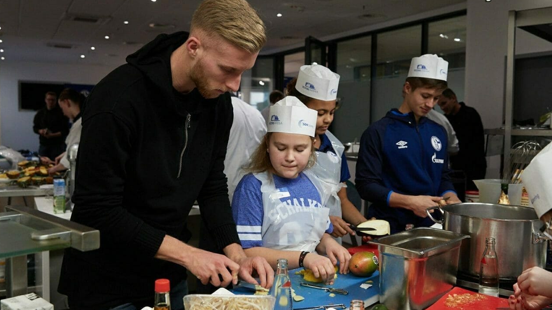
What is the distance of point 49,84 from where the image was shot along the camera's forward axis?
593 inches

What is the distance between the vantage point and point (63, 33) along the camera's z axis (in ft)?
32.3

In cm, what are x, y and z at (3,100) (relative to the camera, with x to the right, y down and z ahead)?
(-823, -165, 1479)

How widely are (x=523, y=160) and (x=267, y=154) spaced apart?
5.46 feet

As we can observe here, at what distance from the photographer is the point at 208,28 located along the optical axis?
1.39 m

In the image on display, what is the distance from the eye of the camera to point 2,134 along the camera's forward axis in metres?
15.0

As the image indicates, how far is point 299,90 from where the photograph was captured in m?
2.39

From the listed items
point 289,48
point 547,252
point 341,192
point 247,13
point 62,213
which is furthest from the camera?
point 289,48

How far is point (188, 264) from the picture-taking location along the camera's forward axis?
1404 millimetres

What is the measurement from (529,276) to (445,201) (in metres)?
0.91

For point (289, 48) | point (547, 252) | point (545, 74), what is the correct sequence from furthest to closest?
point (289, 48)
point (545, 74)
point (547, 252)

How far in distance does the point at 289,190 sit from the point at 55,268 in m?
2.25

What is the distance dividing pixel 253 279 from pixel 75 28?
9.11 m

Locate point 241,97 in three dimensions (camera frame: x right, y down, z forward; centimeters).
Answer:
(-84, -142, 1199)

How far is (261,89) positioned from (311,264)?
1102cm

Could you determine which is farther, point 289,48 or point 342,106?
point 289,48

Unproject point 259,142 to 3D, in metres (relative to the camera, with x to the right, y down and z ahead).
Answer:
(-0.09, -0.07, 2.61)

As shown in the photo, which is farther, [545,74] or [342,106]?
[342,106]

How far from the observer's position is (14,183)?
428 centimetres

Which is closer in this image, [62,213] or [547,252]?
[547,252]

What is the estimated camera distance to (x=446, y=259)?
143cm

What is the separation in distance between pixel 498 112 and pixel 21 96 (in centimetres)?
1376

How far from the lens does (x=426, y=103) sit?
2.59 meters
